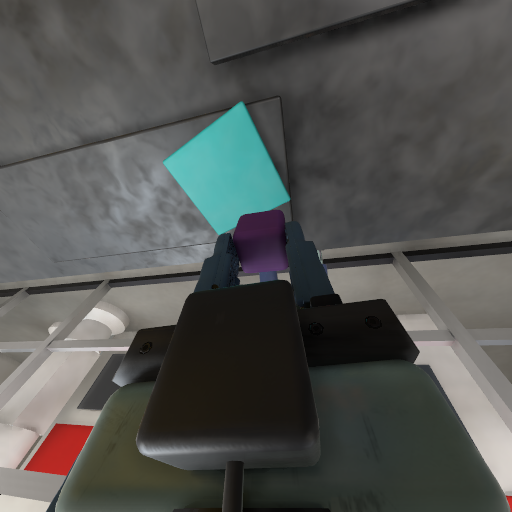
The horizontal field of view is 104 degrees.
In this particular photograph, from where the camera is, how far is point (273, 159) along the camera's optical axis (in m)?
0.26

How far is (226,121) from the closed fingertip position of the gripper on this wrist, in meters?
0.17

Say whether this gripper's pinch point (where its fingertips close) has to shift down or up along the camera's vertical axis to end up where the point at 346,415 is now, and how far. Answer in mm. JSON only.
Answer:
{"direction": "down", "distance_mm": 48}

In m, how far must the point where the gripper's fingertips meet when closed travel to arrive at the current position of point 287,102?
0.19

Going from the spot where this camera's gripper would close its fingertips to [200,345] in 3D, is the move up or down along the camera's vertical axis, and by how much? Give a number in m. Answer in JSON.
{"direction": "down", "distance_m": 0.031}

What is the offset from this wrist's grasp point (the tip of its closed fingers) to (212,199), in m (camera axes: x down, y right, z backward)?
(-0.072, -0.067, -0.135)

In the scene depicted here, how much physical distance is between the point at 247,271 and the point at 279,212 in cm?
5.5

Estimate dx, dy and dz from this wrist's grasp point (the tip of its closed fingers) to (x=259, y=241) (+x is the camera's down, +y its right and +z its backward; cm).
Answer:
(0.0, -0.1, 1.3)

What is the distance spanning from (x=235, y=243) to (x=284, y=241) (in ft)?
0.12

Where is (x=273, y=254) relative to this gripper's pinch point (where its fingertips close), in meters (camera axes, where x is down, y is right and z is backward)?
(0.009, 0.010, 0.007)

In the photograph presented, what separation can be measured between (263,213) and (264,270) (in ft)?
0.15

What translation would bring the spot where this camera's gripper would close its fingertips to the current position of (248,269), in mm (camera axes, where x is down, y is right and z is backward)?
(22, -10, -5)

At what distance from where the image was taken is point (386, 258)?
4.122 ft

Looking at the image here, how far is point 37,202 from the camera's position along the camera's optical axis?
1.090 feet

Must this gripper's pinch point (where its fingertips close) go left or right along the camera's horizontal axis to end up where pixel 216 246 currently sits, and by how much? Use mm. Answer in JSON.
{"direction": "left", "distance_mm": 31}

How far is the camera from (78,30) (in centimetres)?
21.7

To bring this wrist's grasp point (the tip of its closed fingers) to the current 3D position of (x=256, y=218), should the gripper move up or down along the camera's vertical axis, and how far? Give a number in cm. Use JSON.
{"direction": "up", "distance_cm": 1.9}

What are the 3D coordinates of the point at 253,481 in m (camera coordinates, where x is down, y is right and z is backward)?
(0.046, -0.001, -0.041)

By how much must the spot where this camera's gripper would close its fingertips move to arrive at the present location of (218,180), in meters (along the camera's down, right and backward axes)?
(-0.093, -0.055, -0.117)

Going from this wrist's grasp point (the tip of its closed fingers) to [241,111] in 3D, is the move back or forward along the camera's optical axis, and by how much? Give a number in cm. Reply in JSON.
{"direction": "forward", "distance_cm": 6.8}
